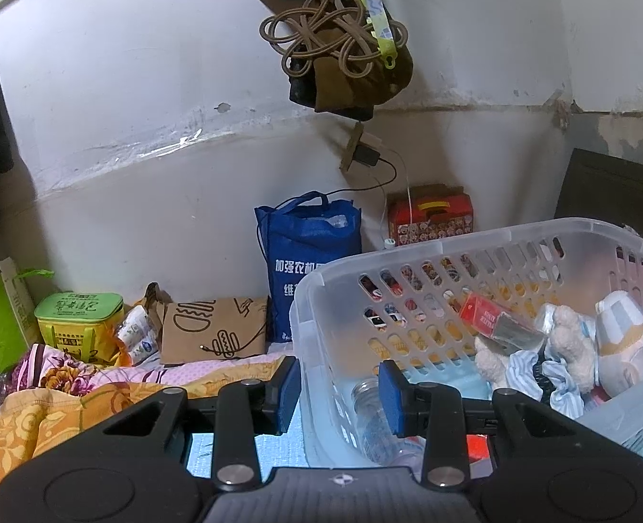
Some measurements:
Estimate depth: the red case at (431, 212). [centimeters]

99.3

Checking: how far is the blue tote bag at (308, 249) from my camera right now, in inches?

33.7

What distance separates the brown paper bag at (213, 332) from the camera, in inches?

36.4

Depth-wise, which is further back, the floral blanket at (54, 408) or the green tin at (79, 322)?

green tin

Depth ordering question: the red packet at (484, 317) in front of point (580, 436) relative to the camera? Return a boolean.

false

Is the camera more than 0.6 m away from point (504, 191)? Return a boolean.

true

